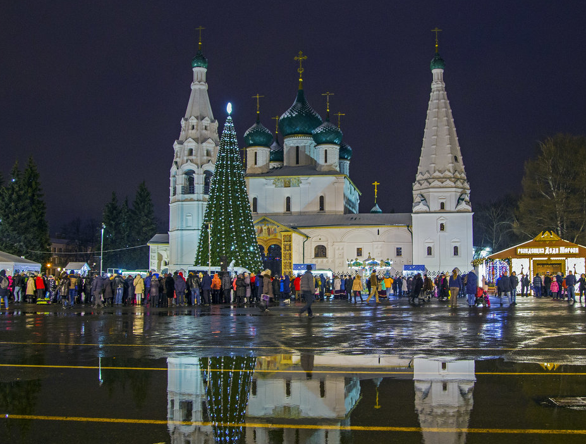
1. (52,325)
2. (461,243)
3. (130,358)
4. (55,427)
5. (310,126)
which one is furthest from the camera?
(310,126)

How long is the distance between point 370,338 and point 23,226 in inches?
1968

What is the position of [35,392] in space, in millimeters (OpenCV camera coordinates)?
(-3002, 1988, 7527)

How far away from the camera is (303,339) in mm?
12961

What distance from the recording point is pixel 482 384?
25.7 ft

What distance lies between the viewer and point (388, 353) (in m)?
10.9

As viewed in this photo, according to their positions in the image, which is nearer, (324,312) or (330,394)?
(330,394)

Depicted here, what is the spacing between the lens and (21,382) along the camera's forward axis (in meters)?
8.17

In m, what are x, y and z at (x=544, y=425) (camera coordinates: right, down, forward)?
(2.31, 1.86, 5.87)

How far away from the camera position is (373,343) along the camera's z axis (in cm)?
1224

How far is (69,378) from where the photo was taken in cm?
846

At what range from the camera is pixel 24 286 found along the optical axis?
31931 millimetres

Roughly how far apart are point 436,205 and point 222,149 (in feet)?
76.5

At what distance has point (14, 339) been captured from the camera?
13277 millimetres

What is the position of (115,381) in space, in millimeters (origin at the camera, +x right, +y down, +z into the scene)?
(-2264, 2034, 8243)

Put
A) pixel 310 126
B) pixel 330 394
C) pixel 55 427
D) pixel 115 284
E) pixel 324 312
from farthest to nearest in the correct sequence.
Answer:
pixel 310 126
pixel 115 284
pixel 324 312
pixel 330 394
pixel 55 427

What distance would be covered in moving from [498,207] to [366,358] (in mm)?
68242

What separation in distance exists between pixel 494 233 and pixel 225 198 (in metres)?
37.6

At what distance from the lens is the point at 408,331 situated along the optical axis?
580 inches

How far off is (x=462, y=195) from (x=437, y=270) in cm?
712

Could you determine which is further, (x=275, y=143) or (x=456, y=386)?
(x=275, y=143)

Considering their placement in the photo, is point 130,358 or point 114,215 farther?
point 114,215

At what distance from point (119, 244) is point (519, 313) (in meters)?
65.1
